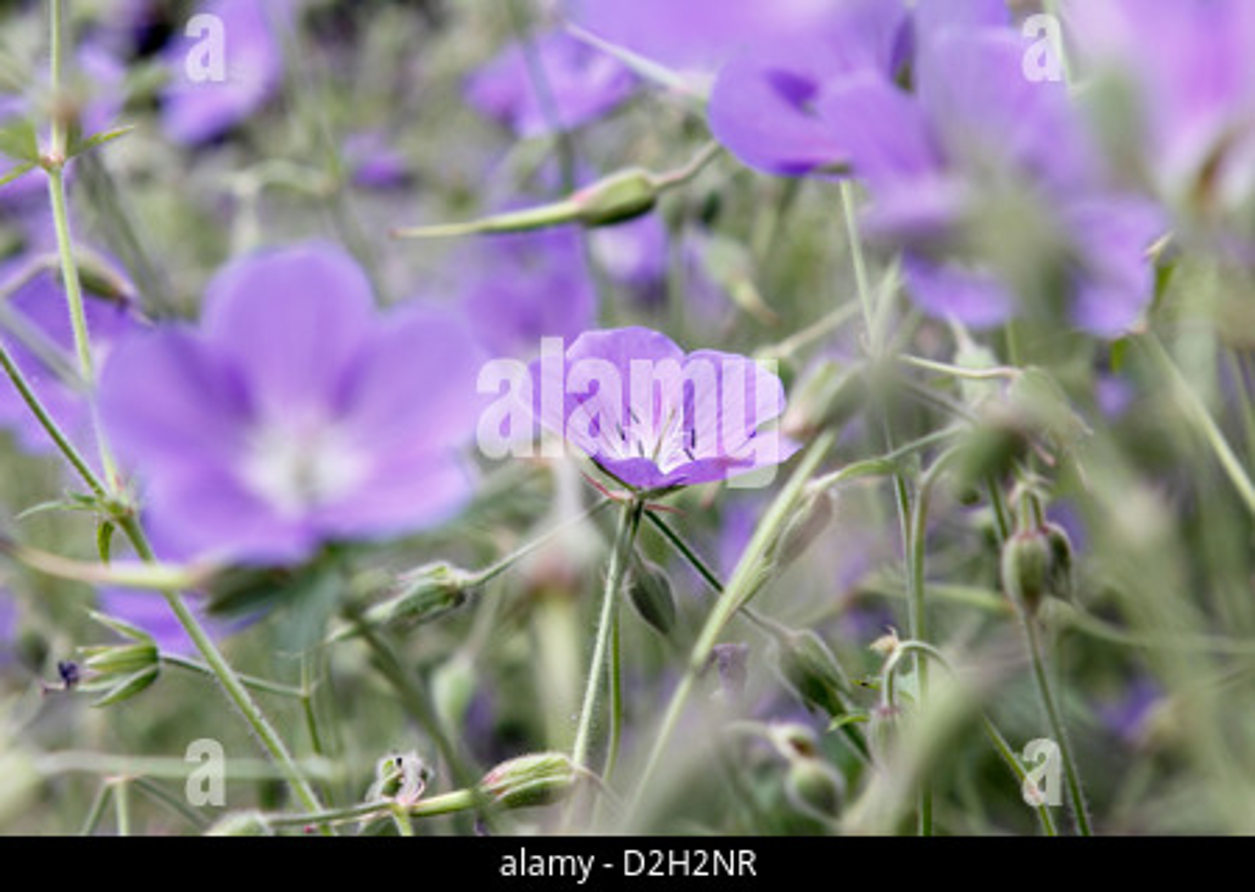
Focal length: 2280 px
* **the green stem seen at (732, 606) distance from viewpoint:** 28.6 cm
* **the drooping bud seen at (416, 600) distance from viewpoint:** 29.3 cm
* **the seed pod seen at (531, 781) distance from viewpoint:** 29.3 cm
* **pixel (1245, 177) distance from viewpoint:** 25.8 cm
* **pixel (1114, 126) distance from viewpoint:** 22.5 cm
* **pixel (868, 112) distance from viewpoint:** 27.2 cm
